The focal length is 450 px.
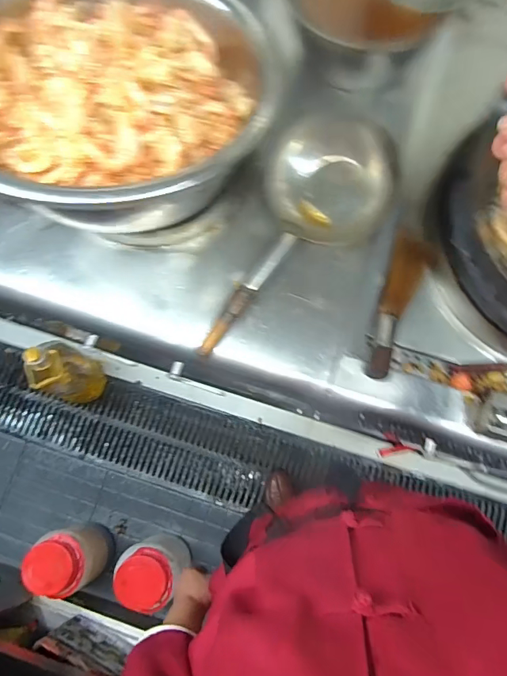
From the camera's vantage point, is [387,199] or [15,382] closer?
[387,199]

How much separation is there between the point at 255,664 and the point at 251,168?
74.8cm

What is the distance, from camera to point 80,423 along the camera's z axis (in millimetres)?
1537

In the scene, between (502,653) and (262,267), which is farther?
(262,267)

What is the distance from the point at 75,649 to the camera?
3.204 feet

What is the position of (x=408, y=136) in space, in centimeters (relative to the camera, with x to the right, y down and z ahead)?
(29.0, -37.1, 87.3)

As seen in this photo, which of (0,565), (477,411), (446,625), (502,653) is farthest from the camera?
(0,565)

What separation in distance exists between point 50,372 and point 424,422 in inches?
40.13

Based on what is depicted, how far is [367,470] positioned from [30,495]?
1137mm

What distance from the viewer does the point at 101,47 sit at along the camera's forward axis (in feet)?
2.027

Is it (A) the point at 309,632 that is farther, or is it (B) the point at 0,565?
(B) the point at 0,565

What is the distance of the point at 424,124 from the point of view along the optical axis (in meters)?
0.860

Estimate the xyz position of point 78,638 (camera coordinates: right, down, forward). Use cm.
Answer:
(-42.9, 74.0, 103.4)

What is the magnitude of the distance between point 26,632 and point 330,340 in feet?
3.794

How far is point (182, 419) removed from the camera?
4.983 ft

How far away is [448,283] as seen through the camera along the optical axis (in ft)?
2.604

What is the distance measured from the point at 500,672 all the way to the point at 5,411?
1.681 m

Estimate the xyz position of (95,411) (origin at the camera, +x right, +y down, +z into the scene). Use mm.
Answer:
(-549, 263, 1548)

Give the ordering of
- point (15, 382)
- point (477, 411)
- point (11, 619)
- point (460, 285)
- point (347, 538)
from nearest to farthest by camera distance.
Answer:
point (347, 538)
point (477, 411)
point (460, 285)
point (11, 619)
point (15, 382)

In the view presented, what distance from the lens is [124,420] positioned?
153.0cm

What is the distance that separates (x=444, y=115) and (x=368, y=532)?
2.530 feet

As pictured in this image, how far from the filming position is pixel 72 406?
1.551 m

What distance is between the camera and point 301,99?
2.922 ft
